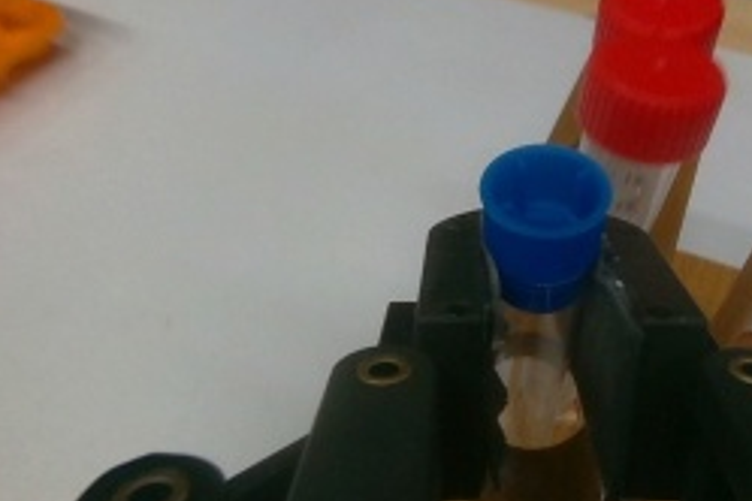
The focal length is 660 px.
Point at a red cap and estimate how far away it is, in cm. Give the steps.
Pixel: (653, 95)
Opposite edges: (581, 94), (716, 111)
Apparent span = √((716 - 581)² + (111 - 94)²) = 136 px
True span ≈ 1.9 cm
Distance = focal length × true span / apparent span = 660 × 1.9 / 136 = 9.2 cm
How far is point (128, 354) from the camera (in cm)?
21.3
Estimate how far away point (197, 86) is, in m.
0.31
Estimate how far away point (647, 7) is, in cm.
10.7
